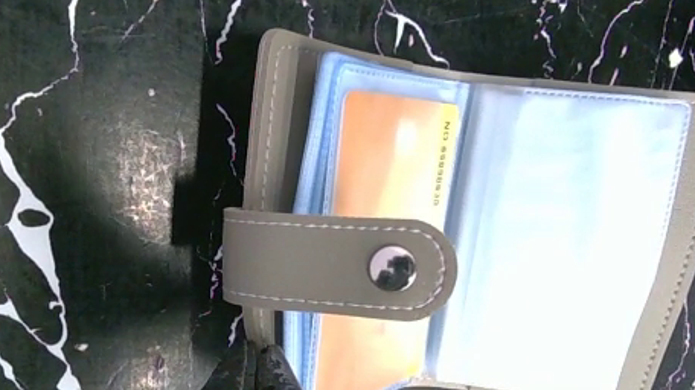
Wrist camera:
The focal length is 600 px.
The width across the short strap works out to 2 centimeters.
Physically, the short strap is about 5 centimeters in length.
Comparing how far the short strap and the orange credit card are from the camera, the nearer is the short strap.
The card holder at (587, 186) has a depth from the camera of 17 centimeters.
